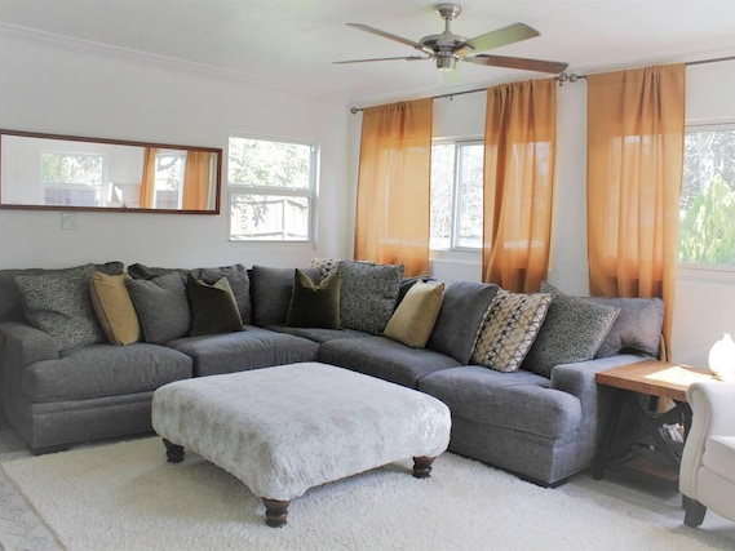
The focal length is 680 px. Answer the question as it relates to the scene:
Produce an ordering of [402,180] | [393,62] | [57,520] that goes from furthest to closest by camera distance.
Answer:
[402,180]
[393,62]
[57,520]

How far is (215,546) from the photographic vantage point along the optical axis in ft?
8.34

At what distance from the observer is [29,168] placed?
4.33 m

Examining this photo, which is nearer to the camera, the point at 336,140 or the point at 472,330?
the point at 472,330

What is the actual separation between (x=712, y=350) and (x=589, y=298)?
780 mm

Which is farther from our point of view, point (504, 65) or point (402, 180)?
point (402, 180)

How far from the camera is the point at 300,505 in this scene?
2922 millimetres

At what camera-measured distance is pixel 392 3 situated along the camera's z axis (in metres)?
3.37

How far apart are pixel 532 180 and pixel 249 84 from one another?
233 cm

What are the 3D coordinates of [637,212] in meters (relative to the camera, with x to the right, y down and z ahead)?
(1.62, -0.38, 4.09)

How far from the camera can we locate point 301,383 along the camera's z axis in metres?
3.34

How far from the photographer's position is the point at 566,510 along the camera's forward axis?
3027 millimetres

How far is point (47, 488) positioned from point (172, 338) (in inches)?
53.7

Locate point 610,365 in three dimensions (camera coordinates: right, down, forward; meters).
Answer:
(1.27, 0.47, 3.55)

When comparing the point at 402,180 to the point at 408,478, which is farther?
the point at 402,180

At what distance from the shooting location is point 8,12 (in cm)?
380

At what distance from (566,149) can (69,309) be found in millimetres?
3276

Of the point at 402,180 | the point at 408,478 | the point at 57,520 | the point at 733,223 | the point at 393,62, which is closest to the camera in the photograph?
the point at 57,520

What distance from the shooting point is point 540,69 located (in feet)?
11.3

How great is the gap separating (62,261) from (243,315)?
4.12 feet

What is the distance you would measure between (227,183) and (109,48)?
51.9 inches

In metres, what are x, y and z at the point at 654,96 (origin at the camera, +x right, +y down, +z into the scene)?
(1.69, -1.06, 4.01)

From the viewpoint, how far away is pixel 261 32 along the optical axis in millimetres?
4019
